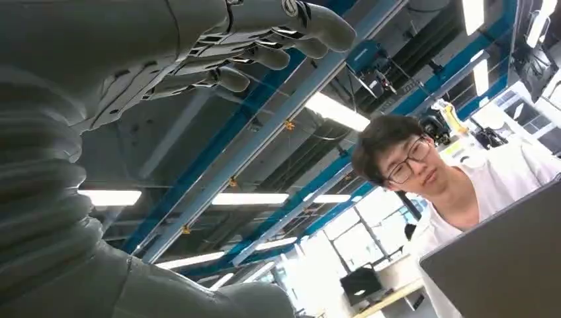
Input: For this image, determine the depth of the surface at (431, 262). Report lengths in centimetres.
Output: 26 cm
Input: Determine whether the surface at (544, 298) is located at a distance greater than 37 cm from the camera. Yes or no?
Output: no
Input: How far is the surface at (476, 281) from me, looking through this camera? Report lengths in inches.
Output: 10 in
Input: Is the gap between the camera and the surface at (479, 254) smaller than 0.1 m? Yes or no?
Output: no
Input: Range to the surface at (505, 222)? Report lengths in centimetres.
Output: 24 cm
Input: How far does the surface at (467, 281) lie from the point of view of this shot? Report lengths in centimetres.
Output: 25 cm
